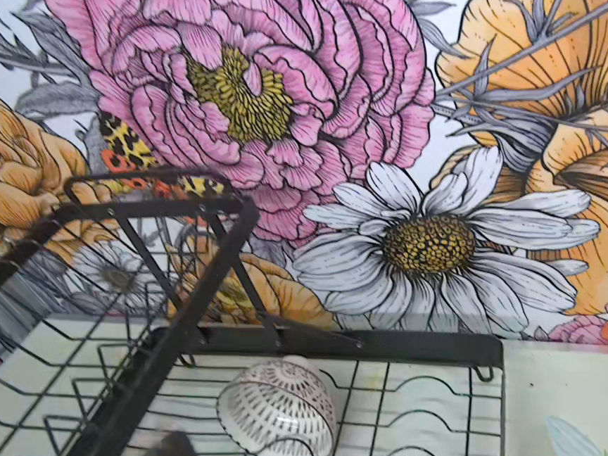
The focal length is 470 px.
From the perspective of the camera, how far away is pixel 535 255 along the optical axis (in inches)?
17.27

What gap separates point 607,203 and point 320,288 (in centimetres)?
34.5

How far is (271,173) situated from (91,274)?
0.37 metres

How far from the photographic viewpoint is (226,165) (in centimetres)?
52.1

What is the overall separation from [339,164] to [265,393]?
23.1 cm

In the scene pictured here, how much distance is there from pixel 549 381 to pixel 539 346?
4.5 cm

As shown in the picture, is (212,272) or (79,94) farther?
(79,94)

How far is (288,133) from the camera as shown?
46.3 centimetres

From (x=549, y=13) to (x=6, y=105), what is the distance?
0.55 metres

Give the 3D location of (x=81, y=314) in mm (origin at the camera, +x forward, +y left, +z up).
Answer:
(820, 308, -114)

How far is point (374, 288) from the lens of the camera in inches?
22.05

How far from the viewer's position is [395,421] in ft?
1.56

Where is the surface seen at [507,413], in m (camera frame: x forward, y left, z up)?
(0.459, -0.206, -0.177)

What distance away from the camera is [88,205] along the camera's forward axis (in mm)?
497

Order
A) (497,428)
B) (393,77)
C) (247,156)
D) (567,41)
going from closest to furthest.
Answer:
(567,41)
(393,77)
(497,428)
(247,156)

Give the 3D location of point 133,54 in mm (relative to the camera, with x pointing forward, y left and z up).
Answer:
(475, 147, 149)

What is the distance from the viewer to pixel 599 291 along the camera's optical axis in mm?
437

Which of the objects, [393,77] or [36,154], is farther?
[36,154]

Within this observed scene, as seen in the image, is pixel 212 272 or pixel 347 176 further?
pixel 347 176

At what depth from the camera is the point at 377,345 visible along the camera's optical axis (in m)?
0.52

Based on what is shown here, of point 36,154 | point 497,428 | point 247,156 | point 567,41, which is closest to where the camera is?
point 567,41

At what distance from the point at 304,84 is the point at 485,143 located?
0.546ft

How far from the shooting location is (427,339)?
48.4 centimetres
